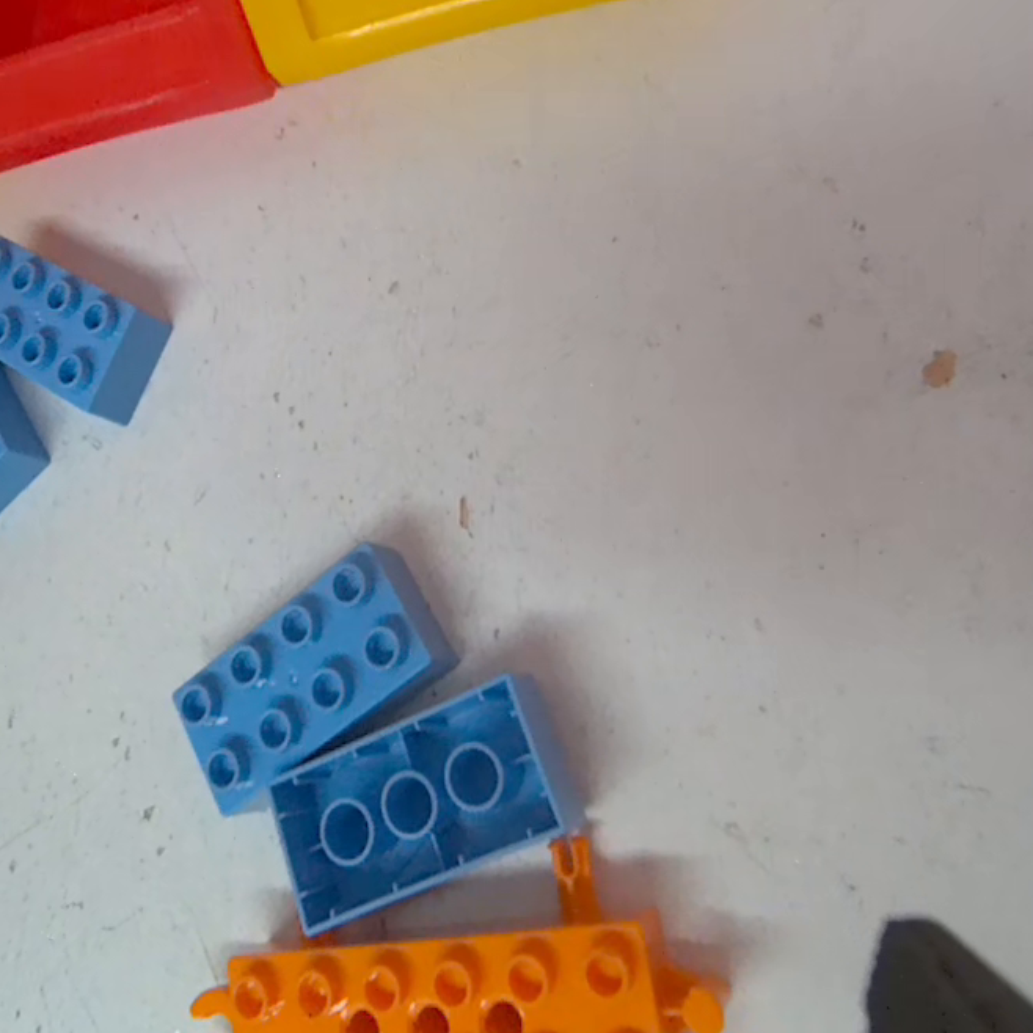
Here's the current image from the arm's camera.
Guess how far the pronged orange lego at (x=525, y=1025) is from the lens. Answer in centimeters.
21.3 centimeters

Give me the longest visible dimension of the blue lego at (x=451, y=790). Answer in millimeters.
68 millimeters

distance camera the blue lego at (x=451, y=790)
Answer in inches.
8.9 inches

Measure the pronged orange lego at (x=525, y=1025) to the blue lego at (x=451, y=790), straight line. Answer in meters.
0.044 meters

